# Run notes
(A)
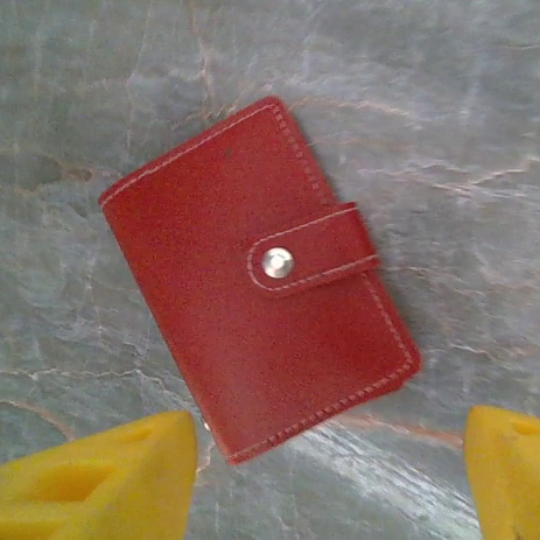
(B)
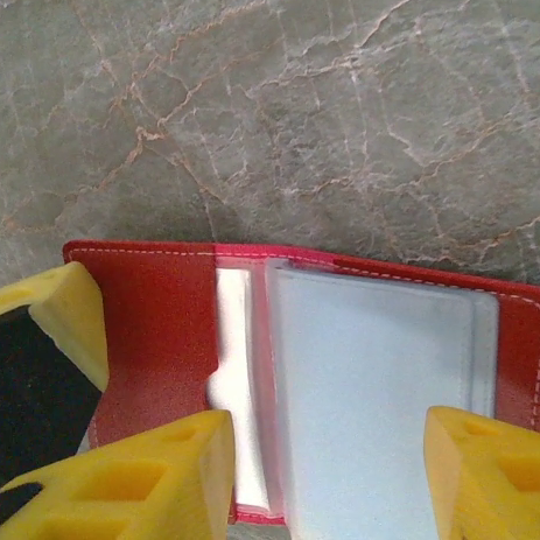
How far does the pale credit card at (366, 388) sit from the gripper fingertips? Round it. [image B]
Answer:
3 centimeters
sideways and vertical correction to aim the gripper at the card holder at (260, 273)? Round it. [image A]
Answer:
left 2 centimeters; up 0 centimeters
